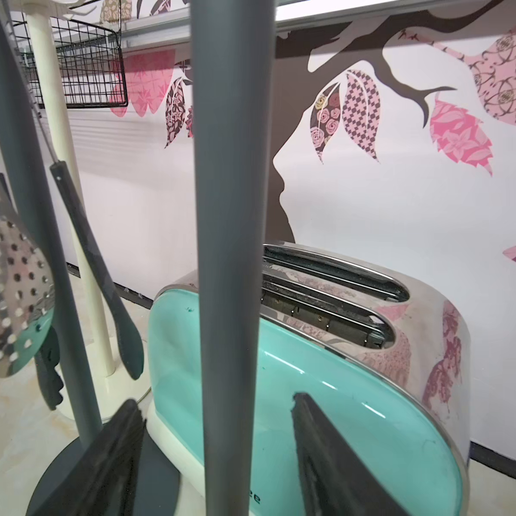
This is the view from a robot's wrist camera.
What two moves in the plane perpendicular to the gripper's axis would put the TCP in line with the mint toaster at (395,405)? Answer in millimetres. Right 93 millimeters and down 49 millimeters.
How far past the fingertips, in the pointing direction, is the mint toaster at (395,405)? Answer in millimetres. 40 millimeters.
